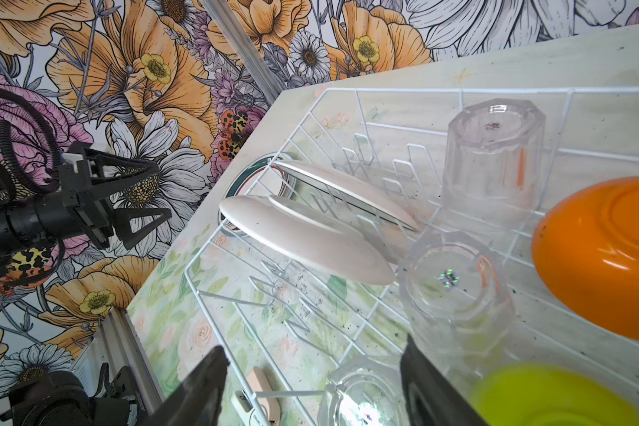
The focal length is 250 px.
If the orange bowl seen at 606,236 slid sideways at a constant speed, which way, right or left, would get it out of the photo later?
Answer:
left
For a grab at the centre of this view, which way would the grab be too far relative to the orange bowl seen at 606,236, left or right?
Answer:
left
